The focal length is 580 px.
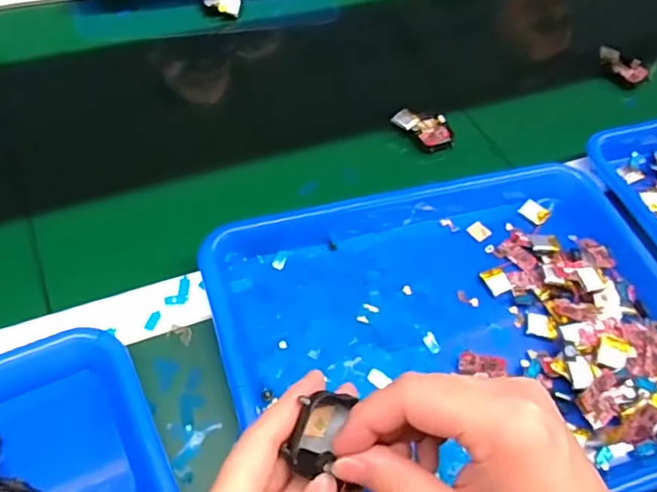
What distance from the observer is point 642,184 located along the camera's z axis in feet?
1.713

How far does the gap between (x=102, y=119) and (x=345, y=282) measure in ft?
2.684

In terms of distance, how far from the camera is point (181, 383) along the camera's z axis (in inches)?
14.80

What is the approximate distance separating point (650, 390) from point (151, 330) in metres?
0.336

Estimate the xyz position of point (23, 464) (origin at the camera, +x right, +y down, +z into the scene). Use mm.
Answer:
(-181, 130, 335)

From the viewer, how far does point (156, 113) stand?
110.4 centimetres

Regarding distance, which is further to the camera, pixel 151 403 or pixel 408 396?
pixel 151 403

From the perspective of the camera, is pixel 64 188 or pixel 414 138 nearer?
pixel 414 138

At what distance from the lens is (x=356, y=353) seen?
0.396m

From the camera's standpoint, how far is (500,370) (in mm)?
391

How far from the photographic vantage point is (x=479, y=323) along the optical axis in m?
0.426

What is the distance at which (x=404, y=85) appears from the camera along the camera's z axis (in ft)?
5.901

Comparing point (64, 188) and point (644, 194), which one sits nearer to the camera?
point (644, 194)

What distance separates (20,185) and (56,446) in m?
0.820

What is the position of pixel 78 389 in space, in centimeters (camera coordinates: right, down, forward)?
(-15.7, 9.0, 35.5)

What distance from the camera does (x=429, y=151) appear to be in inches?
20.90

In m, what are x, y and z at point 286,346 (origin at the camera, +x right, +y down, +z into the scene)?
(-0.029, 0.068, 0.391)

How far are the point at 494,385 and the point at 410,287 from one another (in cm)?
20.0

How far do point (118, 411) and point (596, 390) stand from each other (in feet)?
1.005

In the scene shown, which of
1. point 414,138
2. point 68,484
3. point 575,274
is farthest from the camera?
point 414,138

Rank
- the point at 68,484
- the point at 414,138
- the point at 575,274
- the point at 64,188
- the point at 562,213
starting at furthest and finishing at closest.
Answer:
1. the point at 64,188
2. the point at 414,138
3. the point at 562,213
4. the point at 575,274
5. the point at 68,484

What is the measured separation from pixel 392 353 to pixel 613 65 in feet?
1.441

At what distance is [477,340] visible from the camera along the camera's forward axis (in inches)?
16.43
